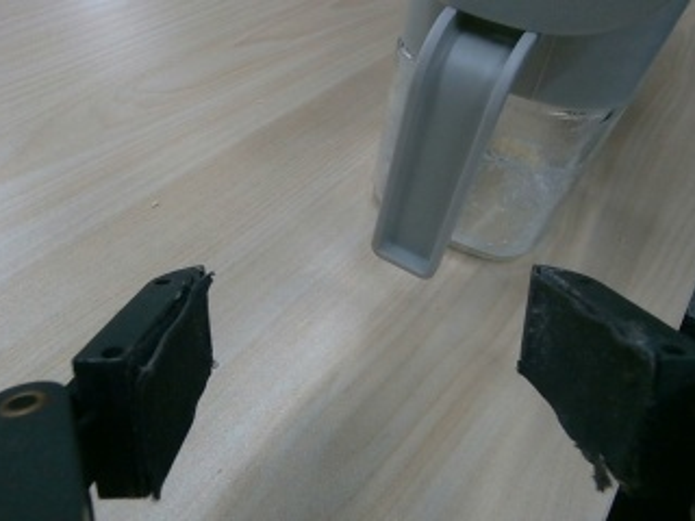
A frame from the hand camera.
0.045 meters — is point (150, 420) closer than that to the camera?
nope
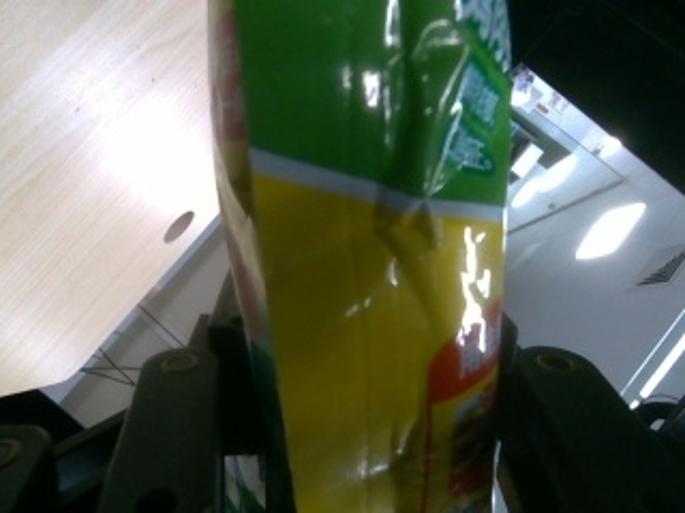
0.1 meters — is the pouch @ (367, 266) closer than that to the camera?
yep
